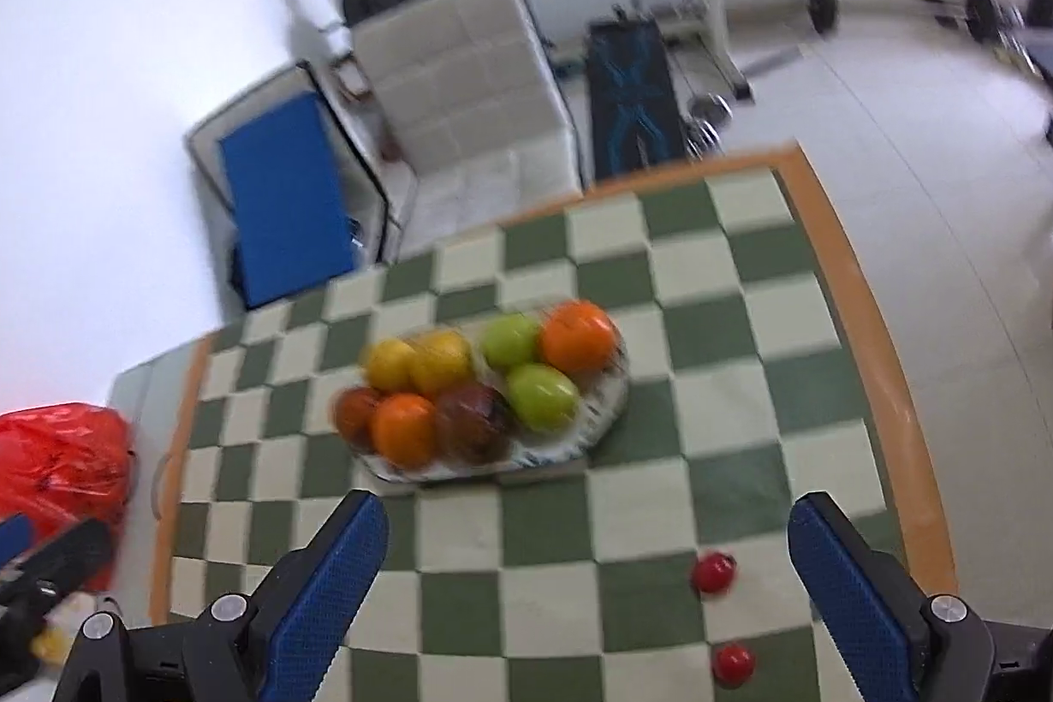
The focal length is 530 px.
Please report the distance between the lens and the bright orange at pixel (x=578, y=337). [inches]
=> 16.7 in.
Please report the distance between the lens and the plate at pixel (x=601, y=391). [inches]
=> 17.1 in.
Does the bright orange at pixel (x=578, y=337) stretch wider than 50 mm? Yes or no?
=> Yes.
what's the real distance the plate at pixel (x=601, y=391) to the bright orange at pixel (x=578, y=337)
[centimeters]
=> 4.9 cm.
